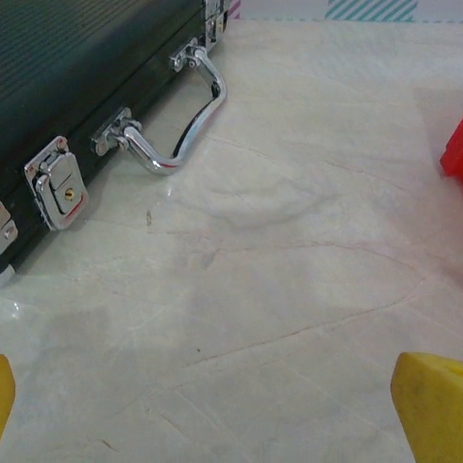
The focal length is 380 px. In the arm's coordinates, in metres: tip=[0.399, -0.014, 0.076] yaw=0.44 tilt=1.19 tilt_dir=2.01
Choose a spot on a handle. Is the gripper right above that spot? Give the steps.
Handle: at (174, 126)
Going straight down, the gripper lands at: (198, 437)
Gap right in the picture: about -0.016 m
Gap up in the picture: about 0.185 m
Picture right, in the arm's axes = (cos(yaw), sin(yaw)) = (cos(0.44), sin(0.44)) = (0.905, 0.426)
Picture up, in the arm's axes = (-sin(yaw), cos(yaw)) = (-0.426, 0.905)
Move = gap right * picture right + gap up * picture up = -0.016 * (0.905, 0.426) + 0.185 * (-0.426, 0.905) = (-0.093, 0.161) m
Target = tip + move = (0.399, -0.014) + (-0.093, 0.161) = (0.306, 0.147) m
Distance to move = sqrt((-0.093)^2 + 0.161^2) = 0.186 m
Lined up (within 0.02 m)? 0.186 >= 0.02, so no
